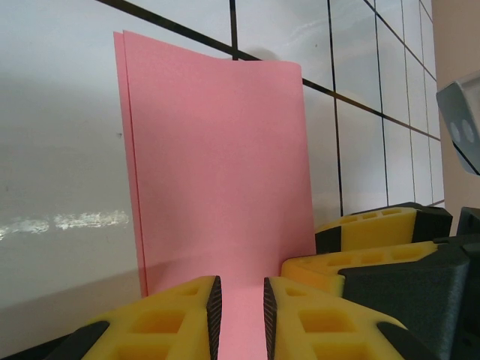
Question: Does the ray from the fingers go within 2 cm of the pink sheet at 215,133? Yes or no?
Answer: no

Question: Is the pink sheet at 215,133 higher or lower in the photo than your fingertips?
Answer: higher

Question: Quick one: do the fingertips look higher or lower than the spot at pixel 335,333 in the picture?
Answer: higher

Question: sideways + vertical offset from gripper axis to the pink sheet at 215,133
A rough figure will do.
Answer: 0.01 m to the left and 0.04 m up

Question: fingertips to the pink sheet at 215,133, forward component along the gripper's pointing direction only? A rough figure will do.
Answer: 0.05 m

